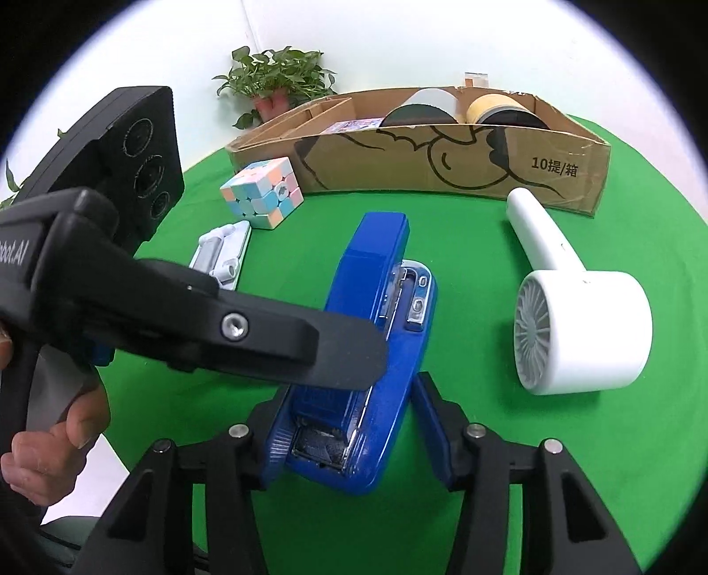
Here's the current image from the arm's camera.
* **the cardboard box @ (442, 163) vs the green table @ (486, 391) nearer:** green table
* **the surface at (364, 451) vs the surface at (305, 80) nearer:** surface at (364, 451)
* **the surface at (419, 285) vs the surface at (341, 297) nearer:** surface at (341, 297)
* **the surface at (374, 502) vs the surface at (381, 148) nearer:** surface at (374, 502)
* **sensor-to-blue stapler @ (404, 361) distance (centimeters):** 11
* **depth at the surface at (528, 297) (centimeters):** 10
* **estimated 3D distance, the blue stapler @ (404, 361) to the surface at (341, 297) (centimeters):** 4
